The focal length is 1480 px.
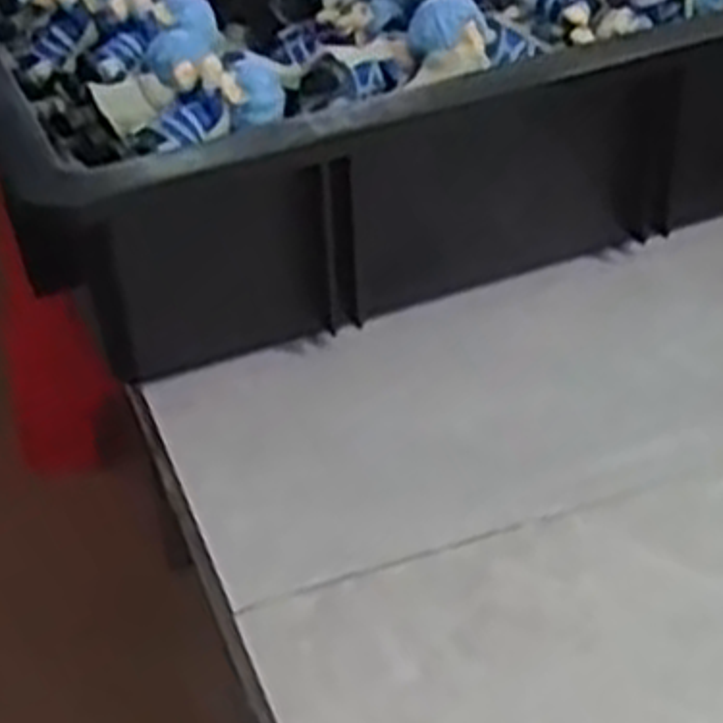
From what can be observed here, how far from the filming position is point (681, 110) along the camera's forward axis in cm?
53.4

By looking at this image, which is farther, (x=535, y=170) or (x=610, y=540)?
(x=535, y=170)

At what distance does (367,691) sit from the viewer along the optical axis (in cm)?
41.0

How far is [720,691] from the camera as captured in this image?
397 mm

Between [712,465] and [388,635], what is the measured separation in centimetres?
12.7

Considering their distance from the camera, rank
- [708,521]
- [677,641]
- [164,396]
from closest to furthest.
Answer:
[677,641] → [708,521] → [164,396]

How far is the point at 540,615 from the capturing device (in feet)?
1.404

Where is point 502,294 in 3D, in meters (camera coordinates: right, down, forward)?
(0.053, -0.025, 0.555)

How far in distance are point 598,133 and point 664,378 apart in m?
0.090

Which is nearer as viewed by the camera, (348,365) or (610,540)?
(610,540)

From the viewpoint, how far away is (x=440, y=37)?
0.533 metres

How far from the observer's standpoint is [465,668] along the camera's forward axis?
0.415m

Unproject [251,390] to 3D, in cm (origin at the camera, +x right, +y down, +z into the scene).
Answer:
(-3.9, 1.0, 52.2)

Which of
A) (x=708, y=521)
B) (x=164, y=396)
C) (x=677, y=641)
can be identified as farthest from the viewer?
(x=164, y=396)

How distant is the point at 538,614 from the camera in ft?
1.405

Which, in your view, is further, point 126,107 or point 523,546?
point 126,107

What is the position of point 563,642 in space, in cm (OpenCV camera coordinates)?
(5.8, 8.0, 41.8)

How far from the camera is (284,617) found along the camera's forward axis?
43.1cm

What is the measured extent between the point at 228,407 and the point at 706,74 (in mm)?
206

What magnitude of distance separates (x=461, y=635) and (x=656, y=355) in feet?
0.498

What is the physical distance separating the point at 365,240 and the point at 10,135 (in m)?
0.121

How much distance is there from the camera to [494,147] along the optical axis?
0.504 meters

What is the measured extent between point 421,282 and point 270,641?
16.4cm
